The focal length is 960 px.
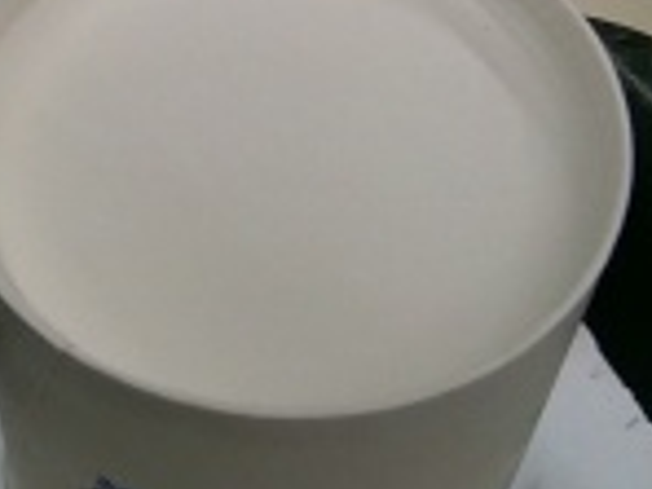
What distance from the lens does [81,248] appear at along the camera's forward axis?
7.8 cm

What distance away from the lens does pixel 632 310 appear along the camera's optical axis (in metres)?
0.096

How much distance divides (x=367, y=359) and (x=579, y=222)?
0.85 inches

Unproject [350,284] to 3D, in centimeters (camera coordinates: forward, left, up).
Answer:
(7.9, -0.2, -0.3)

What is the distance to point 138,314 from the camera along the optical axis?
0.248ft

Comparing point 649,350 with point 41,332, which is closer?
point 41,332

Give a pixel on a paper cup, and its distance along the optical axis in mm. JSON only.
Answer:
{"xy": [275, 270], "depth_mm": 79}

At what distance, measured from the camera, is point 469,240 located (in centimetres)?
8.2

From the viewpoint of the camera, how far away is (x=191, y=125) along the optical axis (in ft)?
0.276

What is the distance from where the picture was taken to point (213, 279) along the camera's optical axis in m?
0.078

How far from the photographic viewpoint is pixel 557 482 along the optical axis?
0.249 meters

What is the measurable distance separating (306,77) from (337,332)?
0.080 ft

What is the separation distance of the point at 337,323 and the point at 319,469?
11 mm

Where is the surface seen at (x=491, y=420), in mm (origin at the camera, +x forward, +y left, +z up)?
(80, -13, -14)

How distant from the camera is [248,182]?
0.269 feet
